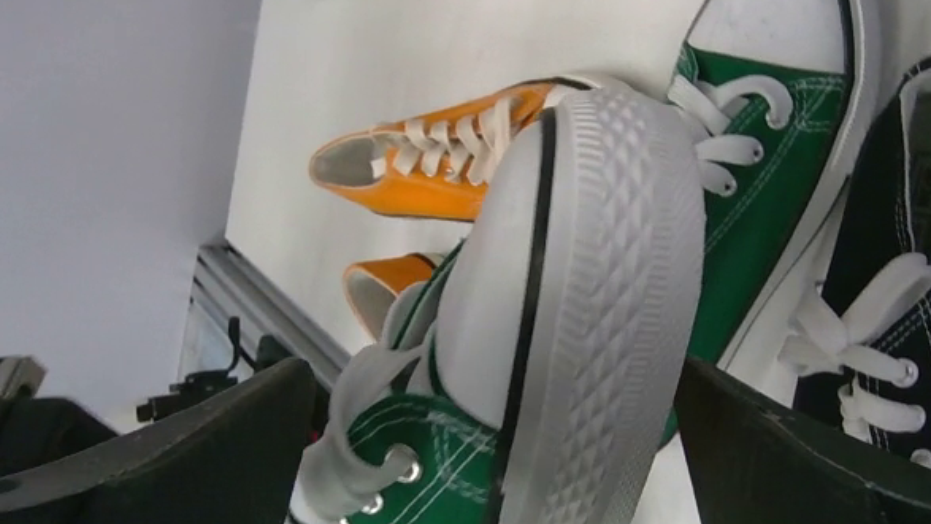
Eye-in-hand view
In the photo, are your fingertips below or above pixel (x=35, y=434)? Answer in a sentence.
In the photo, the fingertips are above pixel (x=35, y=434).
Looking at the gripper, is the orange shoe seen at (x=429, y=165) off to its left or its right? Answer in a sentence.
Relative to my fingers, the orange shoe seen at (x=429, y=165) is on my left.
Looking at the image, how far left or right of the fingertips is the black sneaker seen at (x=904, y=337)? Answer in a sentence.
In the left-right direction, the black sneaker seen at (x=904, y=337) is displaced from the claw by 13 centimeters right.
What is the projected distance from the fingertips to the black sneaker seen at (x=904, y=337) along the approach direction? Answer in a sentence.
Along where the gripper points, the separation between its tips and the black sneaker seen at (x=904, y=337) is 3 centimeters.
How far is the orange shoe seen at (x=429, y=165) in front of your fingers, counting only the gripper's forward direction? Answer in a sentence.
Along the tool axis, the orange shoe seen at (x=429, y=165) sits beyond the tool tip by 22 centimeters.
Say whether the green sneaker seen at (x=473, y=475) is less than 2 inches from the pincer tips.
Yep.
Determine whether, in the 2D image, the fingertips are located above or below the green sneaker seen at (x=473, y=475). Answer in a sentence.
The fingertips appear above the green sneaker seen at (x=473, y=475) in the 2D image.
